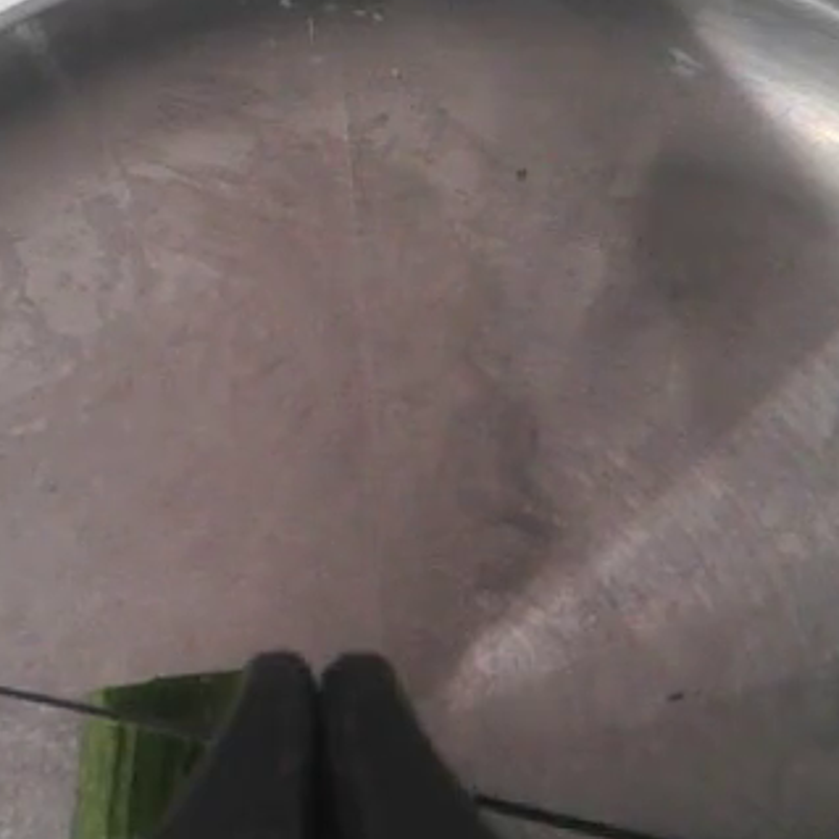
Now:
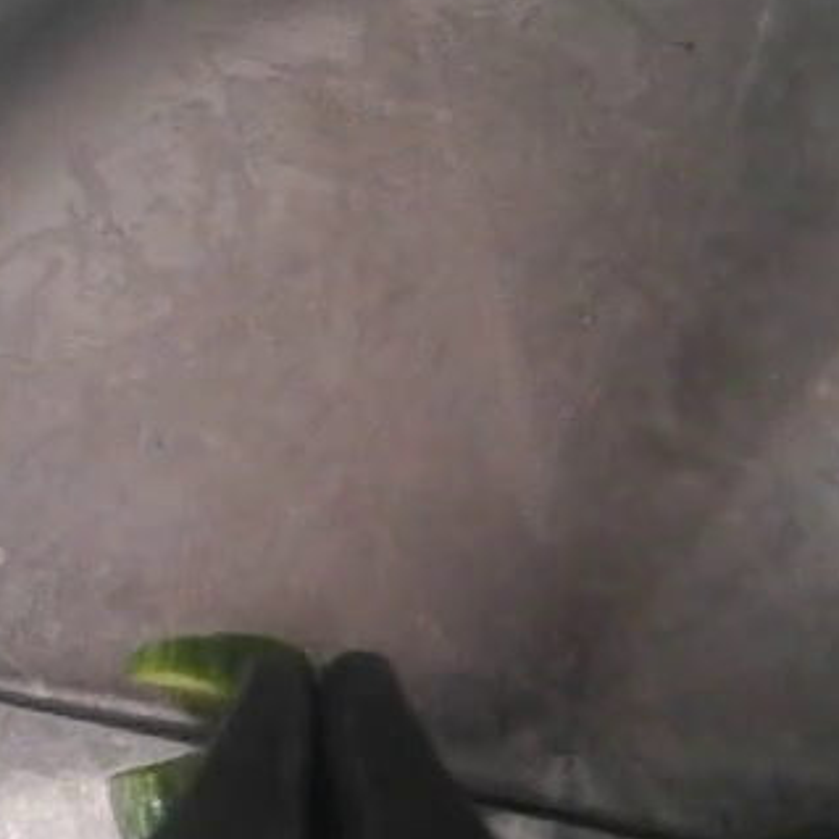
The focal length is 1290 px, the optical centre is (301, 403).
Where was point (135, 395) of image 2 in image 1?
[33, 445]
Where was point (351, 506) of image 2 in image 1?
[216, 547]
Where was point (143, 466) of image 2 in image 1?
[35, 507]
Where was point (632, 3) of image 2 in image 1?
[476, 136]
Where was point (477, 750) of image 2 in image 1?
hidden
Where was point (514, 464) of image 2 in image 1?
[359, 515]
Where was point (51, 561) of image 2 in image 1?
out of view
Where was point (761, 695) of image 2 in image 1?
[561, 722]
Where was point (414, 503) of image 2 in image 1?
[271, 547]
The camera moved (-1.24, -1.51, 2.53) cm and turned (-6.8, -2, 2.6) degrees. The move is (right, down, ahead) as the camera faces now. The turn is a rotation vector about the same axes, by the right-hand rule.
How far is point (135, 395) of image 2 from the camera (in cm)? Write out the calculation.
Same point in image 1: (33, 445)
Lens distortion: small
Without the rotation = (33, 445) rotated by (6.8, 2, -2.6) degrees = (78, 303)
Shift in y = 303 - 395 = -92 px
Pixels from centre = 303 - 403 = -100 px
Depth = (focal length × move down - pixels from centre × move ahead) / shift = (1290 × (-1.51) - (-100) × 2.53) / (-92) = (-1947.9 - (-253)) / (-92) = -1694.9 / (-92) = 18.4 cm
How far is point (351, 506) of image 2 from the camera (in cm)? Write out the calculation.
Same point in image 1: (216, 547)
Lens distortion: small
Without the rotation = (216, 547) rotated by (6.8, 2, -2.6) degrees = (265, 396)
Shift in y = 396 - 506 = -110 px
Pixels from centre = 396 - 403 = -7 px
Depth = (focal length × move down - pixels from centre × move ahead) / shift = (1290 × (-1.51) - (-7) × 2.53) / (-110) = (-1947.9 - (-17.71)) / (-110) = -1930.19 / (-110) = 17.5 cm
